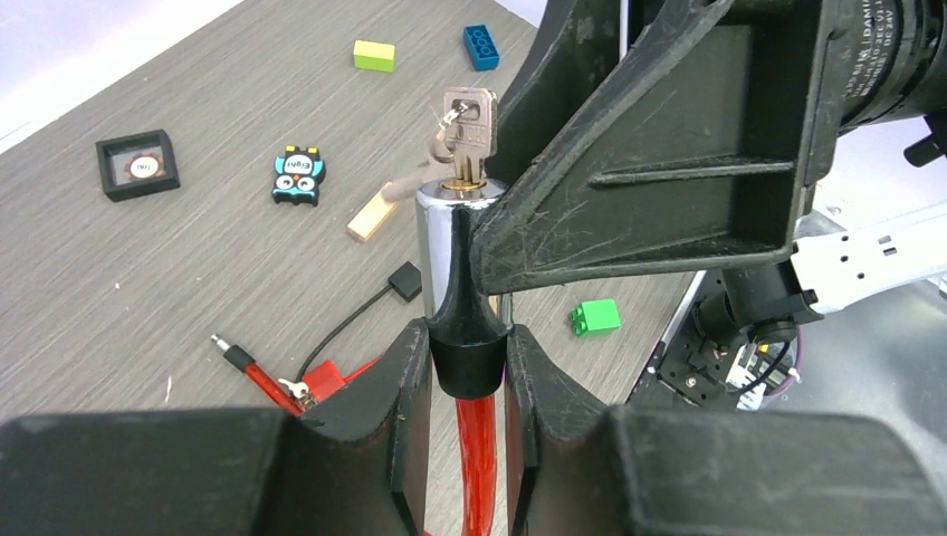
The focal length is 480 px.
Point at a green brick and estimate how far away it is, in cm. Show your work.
Location: (596, 318)
Opposite edges: (572, 320), (617, 313)
Size in pixels = √((617 - 572)² + (320 - 313)²) = 46 px
Real size ≈ 4.9 cm
Depth = focal length · real size / size in pixels = 480 · 4.9 / 46 = 51.1 cm
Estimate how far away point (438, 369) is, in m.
0.135
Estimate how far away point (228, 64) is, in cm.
61.4
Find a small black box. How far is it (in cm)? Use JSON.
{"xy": [136, 156], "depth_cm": 53.2}
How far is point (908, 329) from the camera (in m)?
0.609
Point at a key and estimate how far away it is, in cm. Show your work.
Location: (471, 131)
Opposite edges: (470, 88), (470, 183)
Size in pixels = 183 - 88 = 95 px
Real size ≈ 2.2 cm
Depth = focal length · real size / size in pixels = 480 · 2.2 / 95 = 11.1 cm
